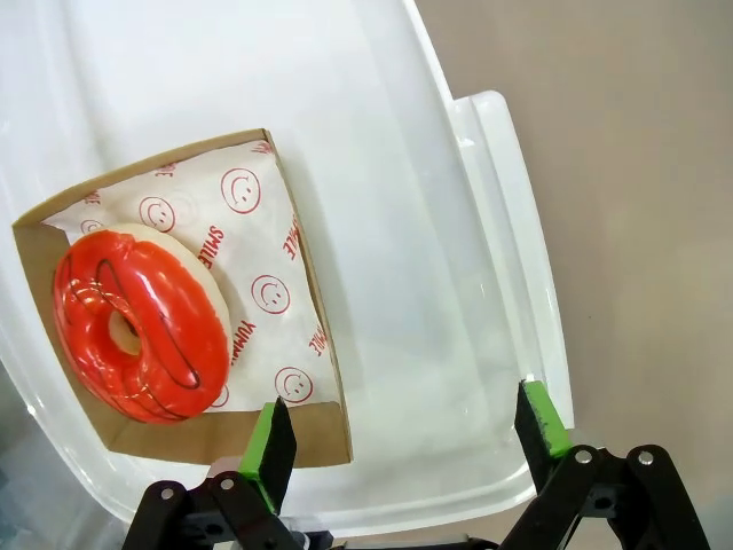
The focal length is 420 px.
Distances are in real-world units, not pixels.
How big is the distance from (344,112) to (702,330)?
0.201 metres

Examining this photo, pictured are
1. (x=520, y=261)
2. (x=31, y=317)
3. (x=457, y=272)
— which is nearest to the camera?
(x=520, y=261)

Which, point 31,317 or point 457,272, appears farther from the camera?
point 31,317

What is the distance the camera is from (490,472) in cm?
17.8

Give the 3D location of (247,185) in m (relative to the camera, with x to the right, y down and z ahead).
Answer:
(-0.044, -0.036, 0.150)

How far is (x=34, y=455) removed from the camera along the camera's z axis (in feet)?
0.632

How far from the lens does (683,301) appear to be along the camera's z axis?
0.158 m

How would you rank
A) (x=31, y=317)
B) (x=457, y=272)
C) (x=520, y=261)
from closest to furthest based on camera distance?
(x=520, y=261) < (x=457, y=272) < (x=31, y=317)

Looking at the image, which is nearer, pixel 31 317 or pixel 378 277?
pixel 378 277

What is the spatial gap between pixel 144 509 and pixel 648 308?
8.15 inches

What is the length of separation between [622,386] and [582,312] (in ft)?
0.173

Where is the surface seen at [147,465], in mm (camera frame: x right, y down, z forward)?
(-141, 120, 224)

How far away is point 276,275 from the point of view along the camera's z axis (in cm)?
16.4

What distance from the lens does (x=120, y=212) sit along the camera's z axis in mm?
158

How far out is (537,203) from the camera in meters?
0.152

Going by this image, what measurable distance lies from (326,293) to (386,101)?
7.8 cm

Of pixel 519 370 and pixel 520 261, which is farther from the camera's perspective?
pixel 519 370

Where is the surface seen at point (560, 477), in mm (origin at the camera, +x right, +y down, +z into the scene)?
(47, 47, 84)

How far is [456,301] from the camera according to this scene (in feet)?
0.531

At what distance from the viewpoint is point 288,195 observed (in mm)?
150

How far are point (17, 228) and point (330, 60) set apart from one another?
0.518 ft

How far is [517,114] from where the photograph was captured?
14.1cm

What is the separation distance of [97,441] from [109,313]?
0.440 ft
